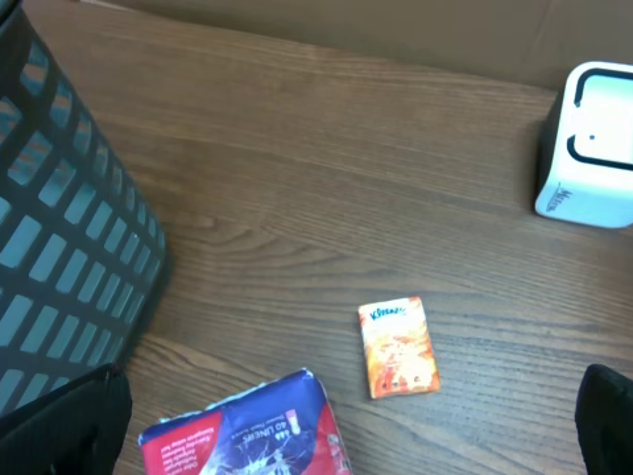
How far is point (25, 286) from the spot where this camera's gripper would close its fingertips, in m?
0.211

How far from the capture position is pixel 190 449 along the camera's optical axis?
0.297 meters

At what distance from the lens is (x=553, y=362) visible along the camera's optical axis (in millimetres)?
342

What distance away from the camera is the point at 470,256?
1.277 feet

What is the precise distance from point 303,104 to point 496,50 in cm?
21.8

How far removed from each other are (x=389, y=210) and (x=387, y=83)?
16.5 centimetres

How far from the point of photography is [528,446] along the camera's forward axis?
31.9cm

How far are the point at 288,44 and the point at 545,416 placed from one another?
1.586ft

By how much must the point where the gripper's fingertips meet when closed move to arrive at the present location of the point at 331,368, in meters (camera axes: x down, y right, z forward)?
(0.077, 0.008, 0.268)

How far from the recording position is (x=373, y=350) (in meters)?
0.336

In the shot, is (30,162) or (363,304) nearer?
(30,162)

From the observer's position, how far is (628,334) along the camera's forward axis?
0.343 meters

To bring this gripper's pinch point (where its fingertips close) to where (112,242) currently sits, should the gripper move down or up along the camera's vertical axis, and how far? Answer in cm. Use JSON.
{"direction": "up", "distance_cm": 3.1}

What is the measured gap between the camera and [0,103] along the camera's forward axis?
19.3cm

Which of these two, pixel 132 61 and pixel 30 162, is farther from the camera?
pixel 132 61

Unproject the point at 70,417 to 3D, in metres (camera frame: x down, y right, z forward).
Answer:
(0.032, -0.044, 0.079)

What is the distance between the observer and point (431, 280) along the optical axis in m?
0.384

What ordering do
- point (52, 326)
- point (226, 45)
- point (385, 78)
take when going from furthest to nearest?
point (226, 45), point (385, 78), point (52, 326)

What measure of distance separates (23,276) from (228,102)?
328mm

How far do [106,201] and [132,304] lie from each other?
10.0 centimetres

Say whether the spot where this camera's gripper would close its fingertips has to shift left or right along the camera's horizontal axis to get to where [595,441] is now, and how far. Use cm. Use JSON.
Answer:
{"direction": "right", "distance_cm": 4.8}

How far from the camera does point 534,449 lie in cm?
31.8

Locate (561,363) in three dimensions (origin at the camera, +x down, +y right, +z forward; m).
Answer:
(0.105, 0.203, 0.340)

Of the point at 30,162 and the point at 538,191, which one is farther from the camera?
the point at 538,191

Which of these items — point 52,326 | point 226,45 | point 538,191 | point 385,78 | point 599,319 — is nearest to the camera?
point 52,326

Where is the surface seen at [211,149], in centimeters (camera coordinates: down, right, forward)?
(-9.6, -11.3, 47.6)

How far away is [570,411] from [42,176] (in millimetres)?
249
